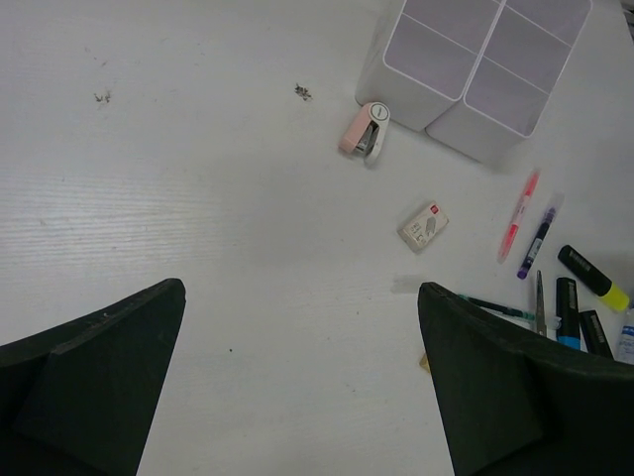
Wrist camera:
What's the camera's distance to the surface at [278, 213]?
382 mm or so.
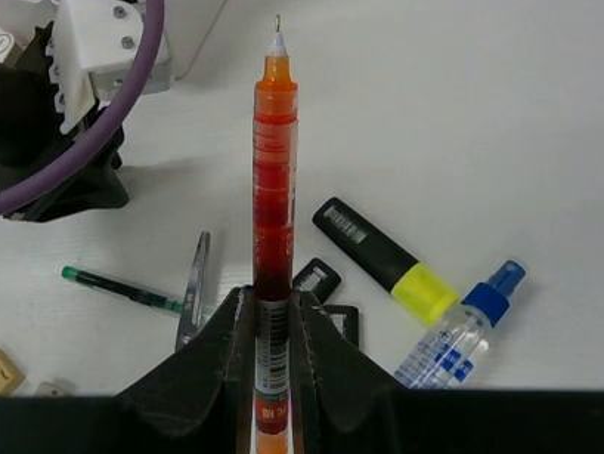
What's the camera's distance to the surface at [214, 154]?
425 mm or so.
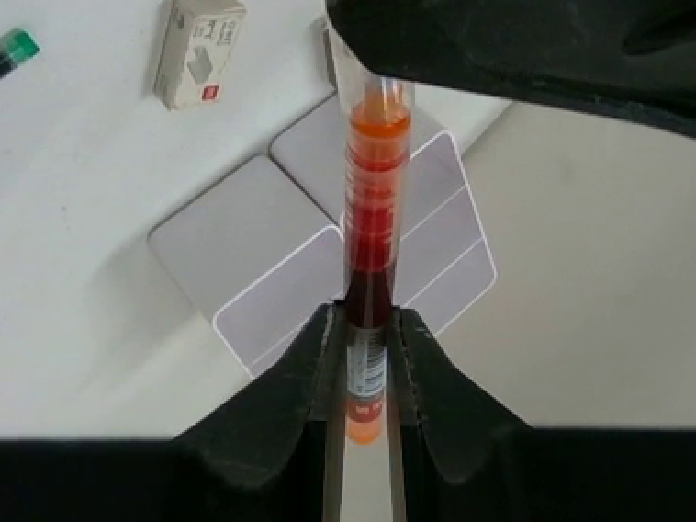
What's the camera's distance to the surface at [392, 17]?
83 mm or so.
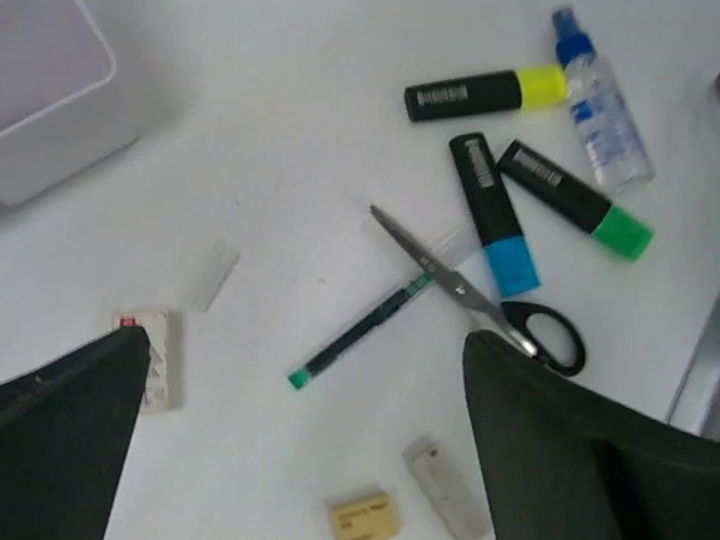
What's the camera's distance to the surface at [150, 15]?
362 mm or so.
